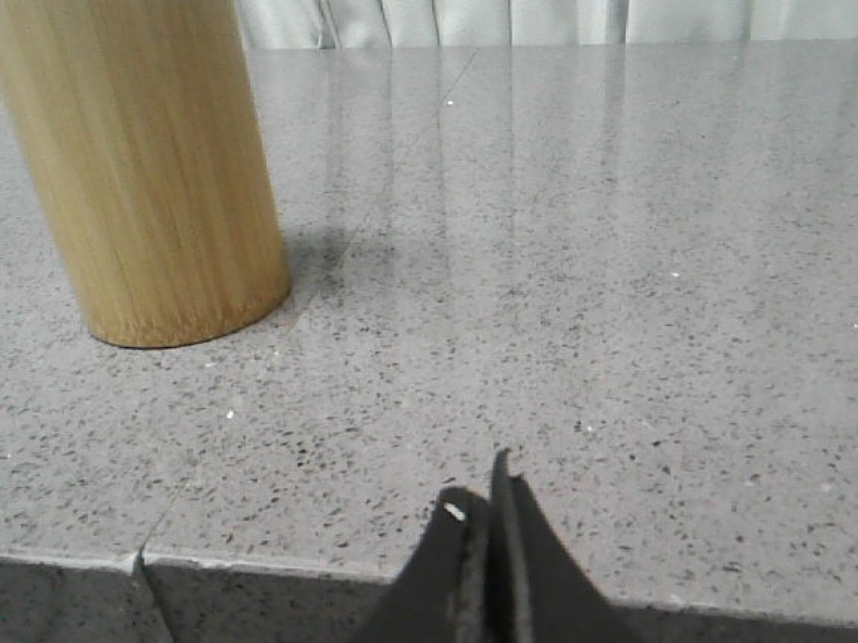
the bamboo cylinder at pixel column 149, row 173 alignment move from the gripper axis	0.109 meters to the left, 0.037 meters up.
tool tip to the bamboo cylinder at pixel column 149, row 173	0.185 meters.
